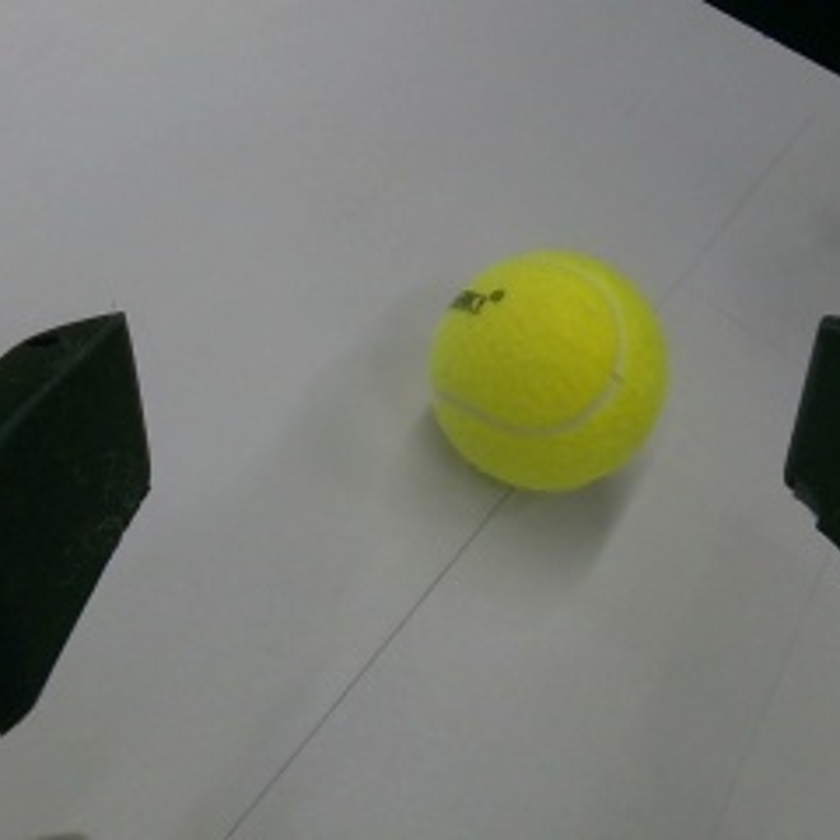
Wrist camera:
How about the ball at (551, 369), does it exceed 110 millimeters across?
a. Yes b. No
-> b
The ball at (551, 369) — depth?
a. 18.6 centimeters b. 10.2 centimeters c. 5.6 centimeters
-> a
